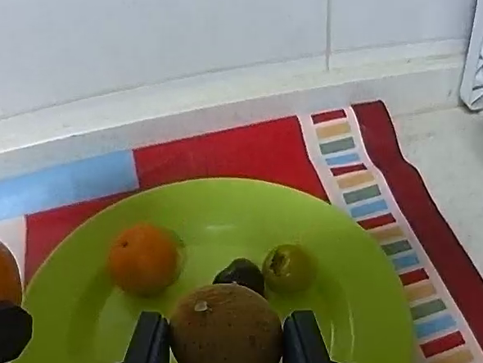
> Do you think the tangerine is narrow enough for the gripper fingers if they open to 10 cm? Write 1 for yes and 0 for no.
1
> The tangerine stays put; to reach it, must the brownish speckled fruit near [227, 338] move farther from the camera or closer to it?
farther
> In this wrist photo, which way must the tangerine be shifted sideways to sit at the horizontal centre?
right
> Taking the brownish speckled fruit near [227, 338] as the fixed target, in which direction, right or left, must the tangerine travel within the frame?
right
